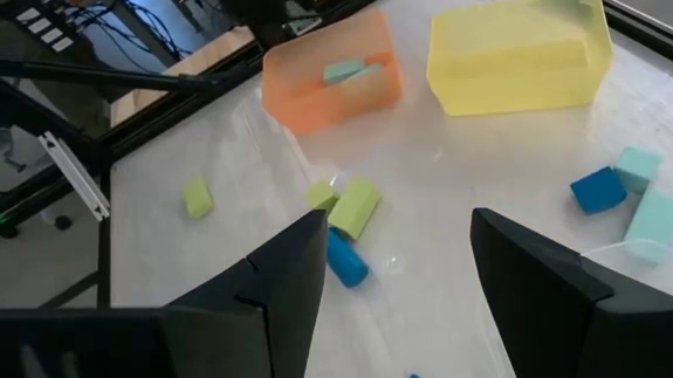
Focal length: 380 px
Q1. For the yellow-green block at 359,198 and the dark blue block at 599,191, whose distance to the camera is larger?
A1. yellow-green block

Q2. Quick one: depth of the light teal block at 638,163, in m?
A2. 0.338

Q3. The yellow-green block at 359,198 length, in m?
A3. 0.061

Q4. Exceeds 0.02 m in width: the dark blue block at 599,191?
A4. yes

Q5. I'm curious how wide the yellow-green block at 359,198 is. (in m)
A5. 0.040

